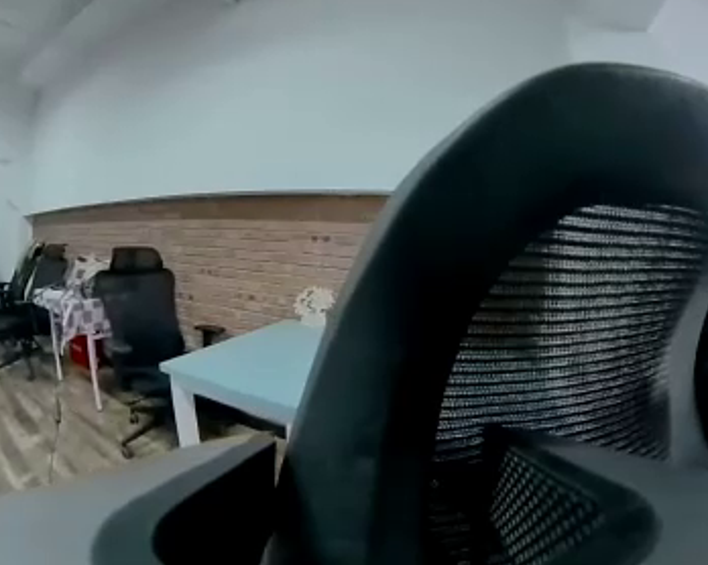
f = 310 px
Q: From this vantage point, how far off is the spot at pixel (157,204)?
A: 207cm
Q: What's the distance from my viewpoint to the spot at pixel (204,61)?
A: 169cm
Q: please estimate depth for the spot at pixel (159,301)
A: 189cm
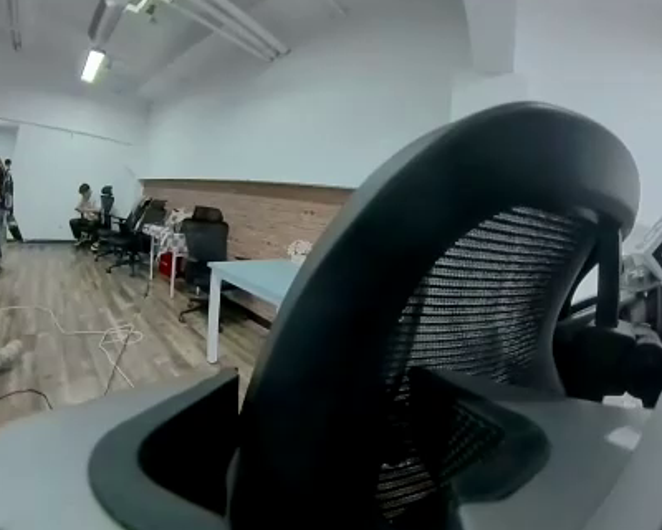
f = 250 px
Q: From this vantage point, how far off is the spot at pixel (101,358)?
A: 137cm
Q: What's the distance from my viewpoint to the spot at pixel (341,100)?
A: 177cm
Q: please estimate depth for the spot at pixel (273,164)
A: 218cm
